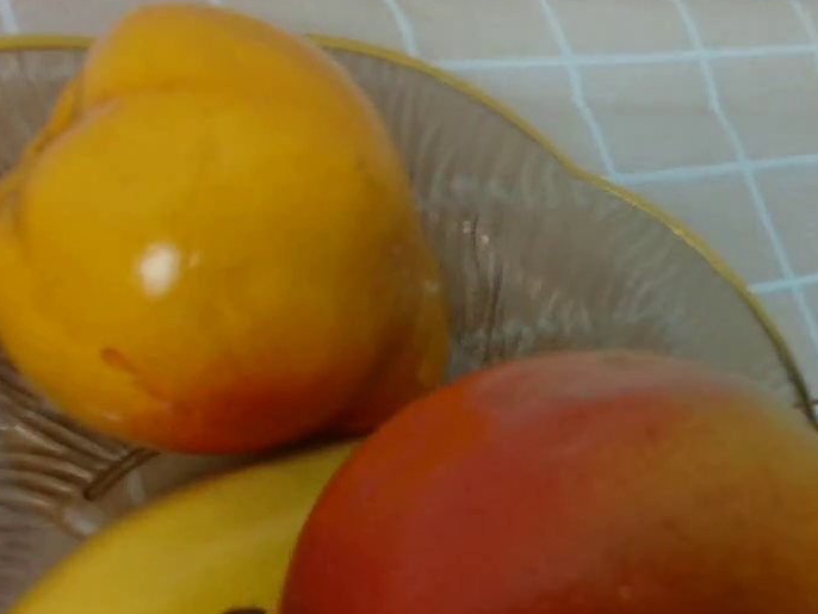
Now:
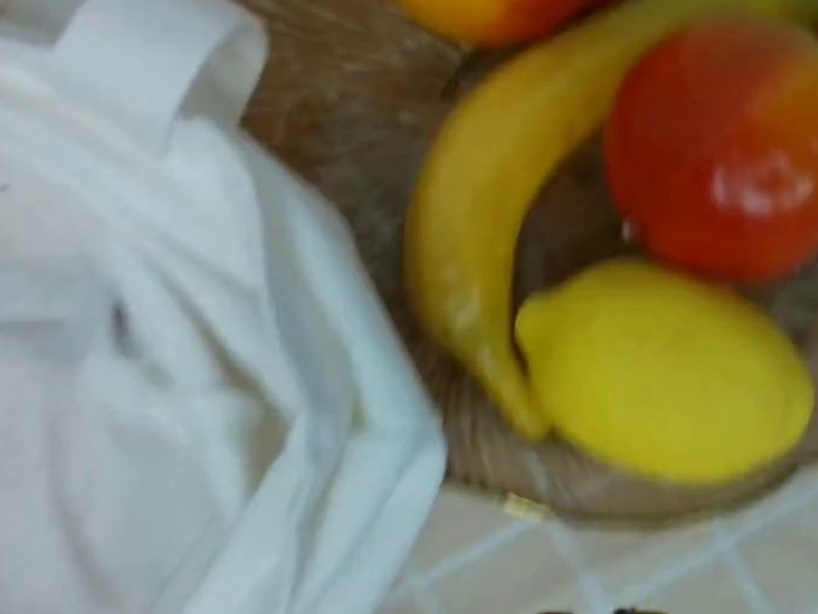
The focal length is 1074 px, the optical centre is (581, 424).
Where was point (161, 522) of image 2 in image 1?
out of view
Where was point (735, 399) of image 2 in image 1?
out of view
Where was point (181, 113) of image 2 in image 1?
out of view
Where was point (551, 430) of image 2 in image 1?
out of view
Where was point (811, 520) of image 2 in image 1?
out of view
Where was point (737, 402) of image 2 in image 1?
out of view
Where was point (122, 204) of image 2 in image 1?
out of view
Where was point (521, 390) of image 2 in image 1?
out of view
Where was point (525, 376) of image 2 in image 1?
out of view
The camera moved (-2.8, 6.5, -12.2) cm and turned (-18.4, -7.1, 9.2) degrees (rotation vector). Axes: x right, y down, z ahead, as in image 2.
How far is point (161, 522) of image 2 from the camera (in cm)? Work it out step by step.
In image 1: out of view, so can't triangulate
Depth ≈ 30.6 cm
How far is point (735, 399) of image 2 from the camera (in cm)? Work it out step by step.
In image 1: out of view, so can't triangulate
Depth ≈ 29.6 cm
